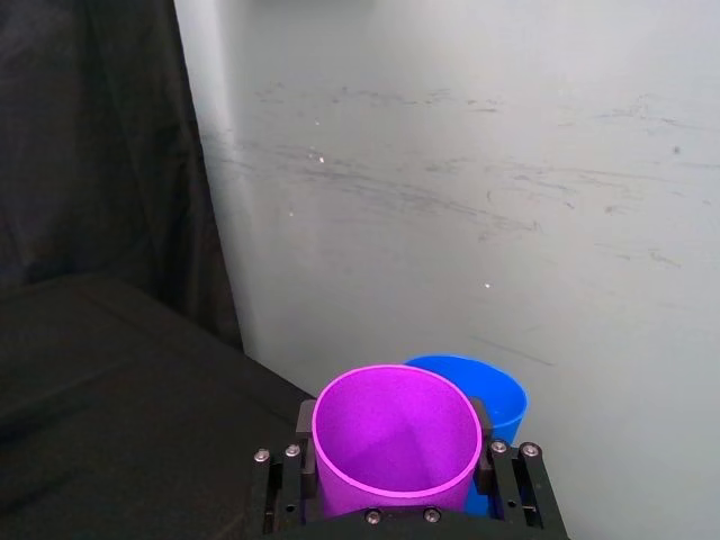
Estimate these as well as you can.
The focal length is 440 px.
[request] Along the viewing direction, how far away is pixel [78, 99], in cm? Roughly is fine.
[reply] 69cm.
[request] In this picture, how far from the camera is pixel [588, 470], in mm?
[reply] 625mm.
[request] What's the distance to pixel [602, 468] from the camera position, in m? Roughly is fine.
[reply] 0.61m.
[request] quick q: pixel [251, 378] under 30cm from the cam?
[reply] No.
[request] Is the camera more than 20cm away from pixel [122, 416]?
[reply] Yes.
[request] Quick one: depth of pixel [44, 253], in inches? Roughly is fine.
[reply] 28in.
